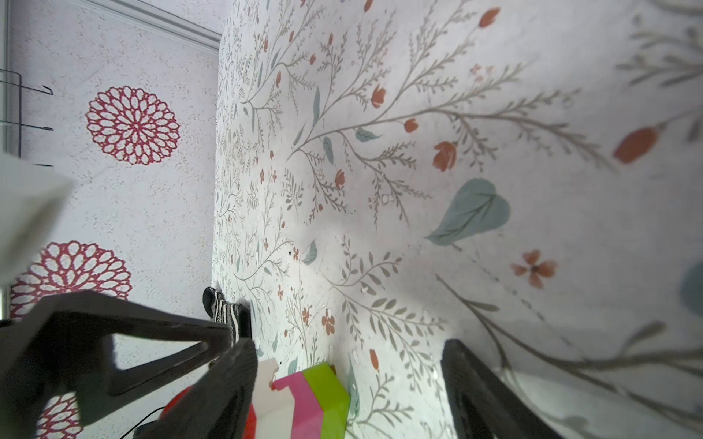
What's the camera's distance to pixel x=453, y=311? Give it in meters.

Maybe 0.099 m.

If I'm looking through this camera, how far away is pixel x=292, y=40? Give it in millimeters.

Roughly 238 mm from the viewpoint.

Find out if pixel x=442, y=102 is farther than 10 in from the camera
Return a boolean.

False

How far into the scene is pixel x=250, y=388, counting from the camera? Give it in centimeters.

9.3 cm.

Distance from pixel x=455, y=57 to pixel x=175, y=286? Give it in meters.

That's roughly 0.810 m.

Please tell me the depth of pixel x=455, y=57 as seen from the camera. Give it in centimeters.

It's roughly 10.0 cm from the lens.

